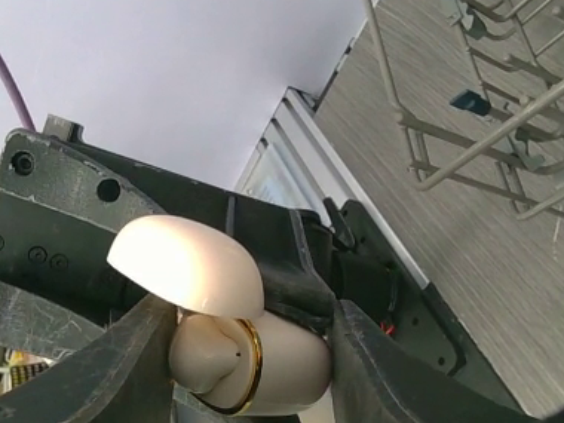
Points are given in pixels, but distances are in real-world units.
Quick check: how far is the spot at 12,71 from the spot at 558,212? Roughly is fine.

Estimated: 21 in.

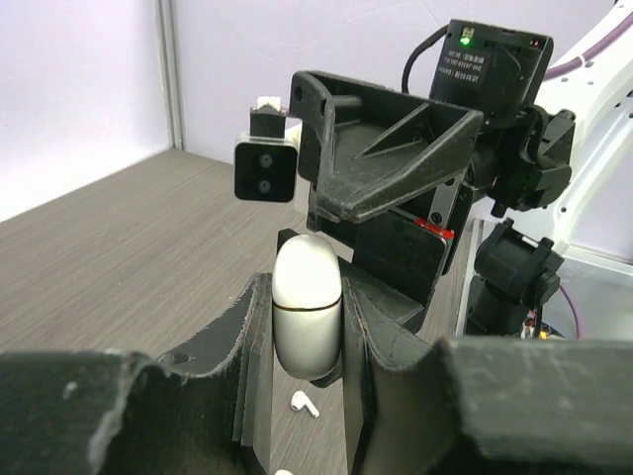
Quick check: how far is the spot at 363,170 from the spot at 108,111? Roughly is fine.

Estimated: 32 in.

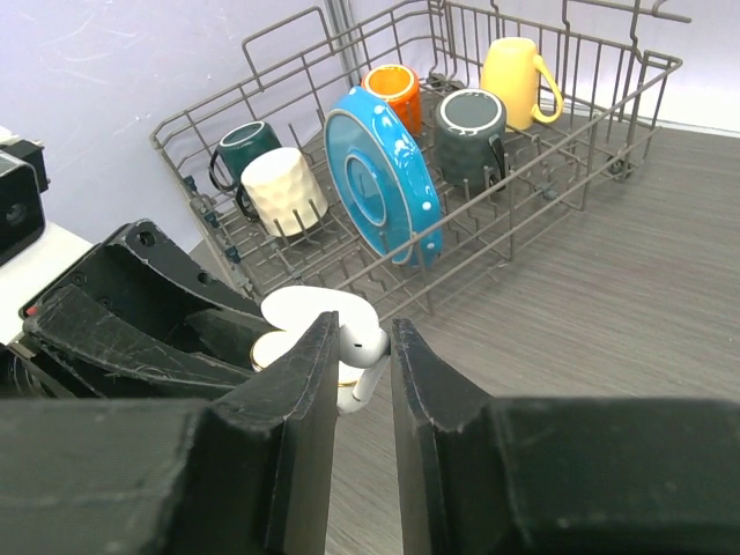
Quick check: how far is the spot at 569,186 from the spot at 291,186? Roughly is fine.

Estimated: 13 in.

